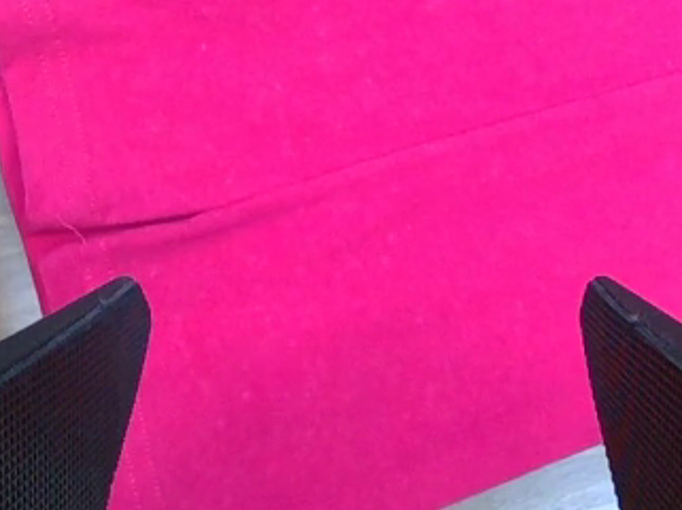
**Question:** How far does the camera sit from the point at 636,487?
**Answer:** 120 millimeters.

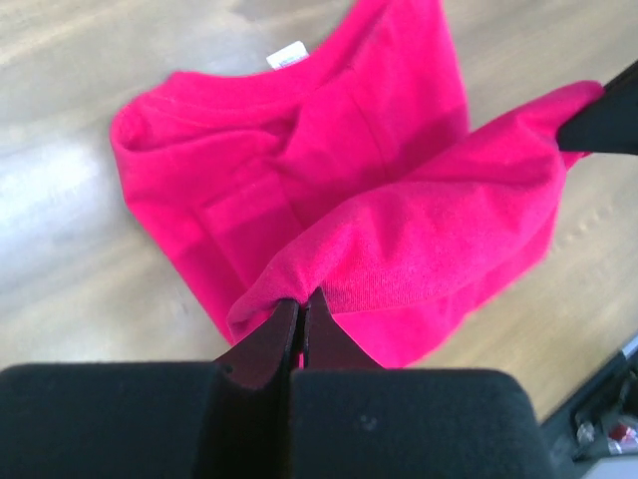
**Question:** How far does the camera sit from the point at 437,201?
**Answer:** 170 millimeters.

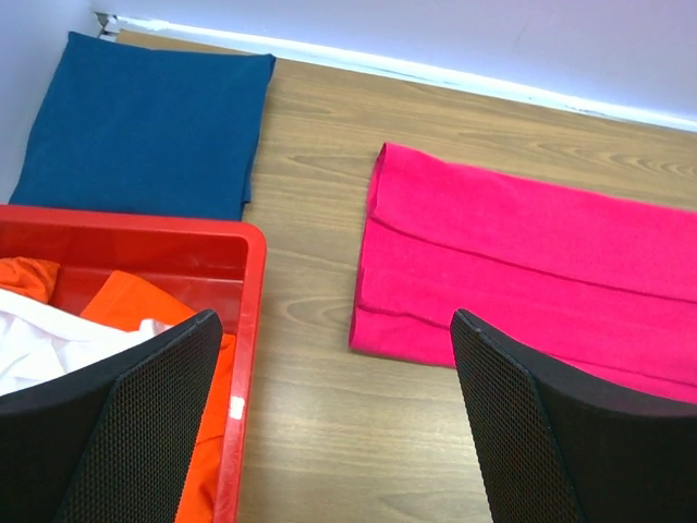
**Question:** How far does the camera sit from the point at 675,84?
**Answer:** 517 millimeters.

